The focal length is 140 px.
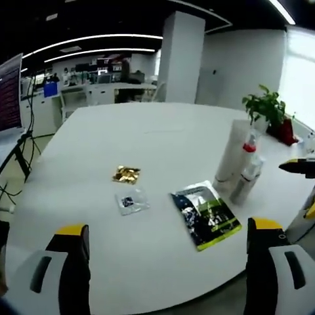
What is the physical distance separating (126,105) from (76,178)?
2.651ft

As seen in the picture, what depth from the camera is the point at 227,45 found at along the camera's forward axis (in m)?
2.17

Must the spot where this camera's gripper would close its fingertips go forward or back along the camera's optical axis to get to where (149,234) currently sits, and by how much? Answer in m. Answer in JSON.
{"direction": "forward", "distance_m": 0.110}

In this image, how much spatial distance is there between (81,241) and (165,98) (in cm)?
306.0

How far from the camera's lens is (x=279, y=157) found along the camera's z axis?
524 millimetres

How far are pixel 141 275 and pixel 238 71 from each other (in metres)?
3.38

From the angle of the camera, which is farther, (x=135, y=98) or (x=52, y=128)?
(x=135, y=98)

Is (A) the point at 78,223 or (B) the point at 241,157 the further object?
(B) the point at 241,157

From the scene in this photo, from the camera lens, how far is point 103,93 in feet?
6.65

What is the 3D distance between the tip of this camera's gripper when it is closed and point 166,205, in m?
0.18

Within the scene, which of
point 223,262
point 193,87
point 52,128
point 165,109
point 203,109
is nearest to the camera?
point 223,262

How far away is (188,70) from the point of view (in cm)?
253.9

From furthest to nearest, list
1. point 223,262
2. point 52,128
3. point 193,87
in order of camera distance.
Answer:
1. point 193,87
2. point 52,128
3. point 223,262

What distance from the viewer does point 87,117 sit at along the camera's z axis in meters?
0.76

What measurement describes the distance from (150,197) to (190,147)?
0.28 metres

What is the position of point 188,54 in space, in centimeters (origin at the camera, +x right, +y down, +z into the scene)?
(61.7, -219.0, 231.5)

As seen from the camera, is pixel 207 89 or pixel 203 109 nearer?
pixel 203 109

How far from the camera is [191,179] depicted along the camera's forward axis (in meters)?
0.37

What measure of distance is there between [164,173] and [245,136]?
0.767 feet

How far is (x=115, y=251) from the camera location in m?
0.20

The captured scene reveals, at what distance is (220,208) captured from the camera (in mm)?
281

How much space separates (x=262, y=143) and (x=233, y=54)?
2913 millimetres

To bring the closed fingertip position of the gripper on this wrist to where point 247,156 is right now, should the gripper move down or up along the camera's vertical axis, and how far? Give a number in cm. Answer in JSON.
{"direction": "up", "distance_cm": 5.3}

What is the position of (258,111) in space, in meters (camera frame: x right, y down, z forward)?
(0.723, -0.330, 0.763)

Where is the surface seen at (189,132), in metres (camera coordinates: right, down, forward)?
(0.150, -0.120, 0.640)

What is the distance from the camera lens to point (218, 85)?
2.82 meters

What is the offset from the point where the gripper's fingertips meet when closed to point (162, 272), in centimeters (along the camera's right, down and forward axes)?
(0.1, 13.8, 4.7)
